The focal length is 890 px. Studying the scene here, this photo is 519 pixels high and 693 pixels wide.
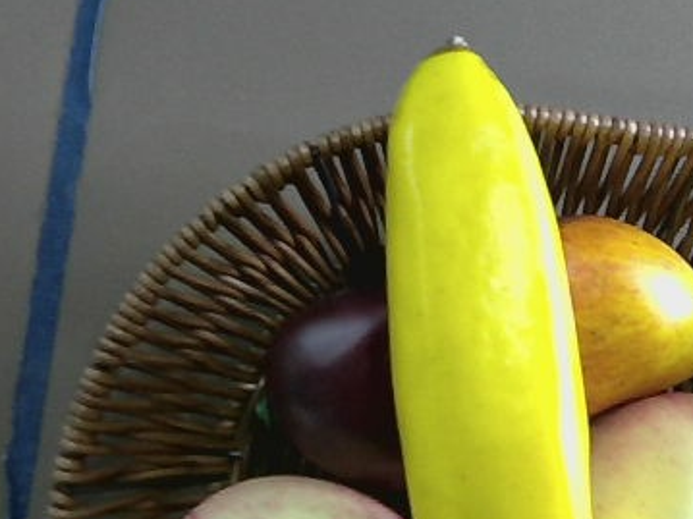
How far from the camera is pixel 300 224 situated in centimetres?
25.3

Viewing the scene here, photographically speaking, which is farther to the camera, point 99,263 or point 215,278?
point 99,263

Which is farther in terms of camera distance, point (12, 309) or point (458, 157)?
point (12, 309)

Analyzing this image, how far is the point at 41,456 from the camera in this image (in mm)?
285

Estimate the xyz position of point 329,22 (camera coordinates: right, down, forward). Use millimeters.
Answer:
(-6, -77, 286)

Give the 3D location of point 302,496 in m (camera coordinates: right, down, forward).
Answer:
(-0.011, 0.058, 0.223)

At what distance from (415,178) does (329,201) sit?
57mm

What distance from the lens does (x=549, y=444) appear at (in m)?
0.183

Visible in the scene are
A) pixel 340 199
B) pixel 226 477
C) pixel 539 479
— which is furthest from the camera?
pixel 226 477

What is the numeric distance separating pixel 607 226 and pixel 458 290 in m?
0.071

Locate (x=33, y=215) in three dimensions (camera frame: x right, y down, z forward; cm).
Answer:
(-10.0, -1.4, 28.6)

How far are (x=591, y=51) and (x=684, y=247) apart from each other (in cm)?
7.0

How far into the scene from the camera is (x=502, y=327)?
0.185m

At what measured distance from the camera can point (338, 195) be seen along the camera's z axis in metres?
0.252

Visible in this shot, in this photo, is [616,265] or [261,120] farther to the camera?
[261,120]

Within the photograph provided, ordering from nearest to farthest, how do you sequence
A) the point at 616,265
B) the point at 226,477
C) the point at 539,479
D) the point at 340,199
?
1. the point at 539,479
2. the point at 616,265
3. the point at 340,199
4. the point at 226,477

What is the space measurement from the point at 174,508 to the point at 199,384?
37 millimetres

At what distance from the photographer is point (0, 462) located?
285mm

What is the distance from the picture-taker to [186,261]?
0.822ft

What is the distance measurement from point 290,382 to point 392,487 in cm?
3.7

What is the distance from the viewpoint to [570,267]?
0.227 meters

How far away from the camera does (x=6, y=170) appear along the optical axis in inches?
11.27
